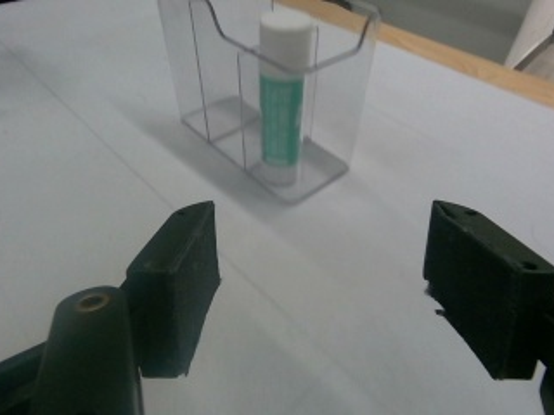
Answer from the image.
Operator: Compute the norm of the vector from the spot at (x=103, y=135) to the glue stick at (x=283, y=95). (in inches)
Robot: Approximately 6.3in.
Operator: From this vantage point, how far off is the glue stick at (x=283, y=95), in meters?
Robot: About 0.188m from the camera.
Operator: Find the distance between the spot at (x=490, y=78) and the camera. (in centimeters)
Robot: I'd estimate 38.7cm.
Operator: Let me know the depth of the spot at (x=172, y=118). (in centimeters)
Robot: About 29.6cm from the camera.
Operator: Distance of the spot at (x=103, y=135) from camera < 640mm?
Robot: Yes.
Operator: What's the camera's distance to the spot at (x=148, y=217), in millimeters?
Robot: The camera is 224mm from the spot at (x=148, y=217).
